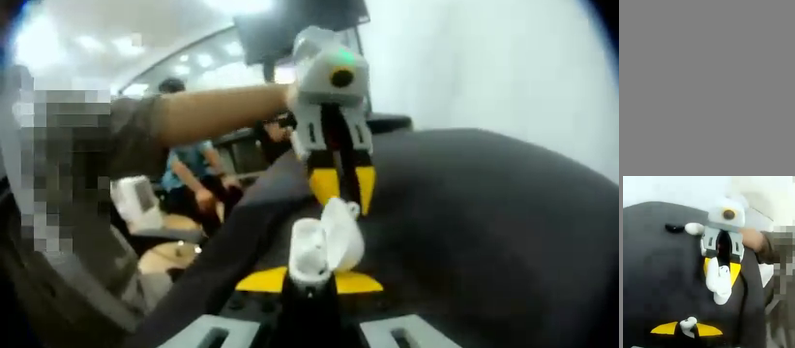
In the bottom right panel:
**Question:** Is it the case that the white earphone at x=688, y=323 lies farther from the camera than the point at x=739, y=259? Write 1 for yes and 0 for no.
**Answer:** 0

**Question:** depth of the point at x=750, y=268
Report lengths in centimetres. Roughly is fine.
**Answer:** It's 27 cm away.

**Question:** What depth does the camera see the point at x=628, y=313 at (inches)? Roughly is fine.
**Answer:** 4 in.

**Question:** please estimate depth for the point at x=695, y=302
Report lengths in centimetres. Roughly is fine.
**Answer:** 14 cm.

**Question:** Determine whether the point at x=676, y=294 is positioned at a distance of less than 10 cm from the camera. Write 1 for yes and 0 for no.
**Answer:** 0

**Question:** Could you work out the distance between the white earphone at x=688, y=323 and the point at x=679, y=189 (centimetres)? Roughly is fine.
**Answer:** Around 80 cm.

